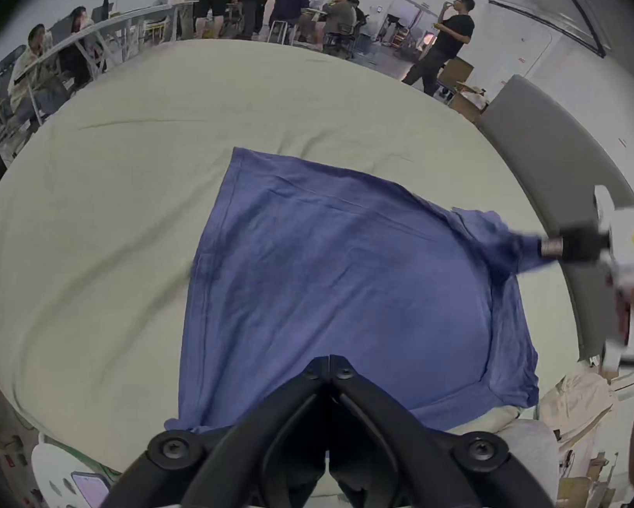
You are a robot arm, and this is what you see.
point x=365, y=329/point x=300, y=126 closer to camera - Point x=365, y=329
depth at point x=163, y=199 - 23.8cm
distance camera to point x=171, y=269 - 20.5cm
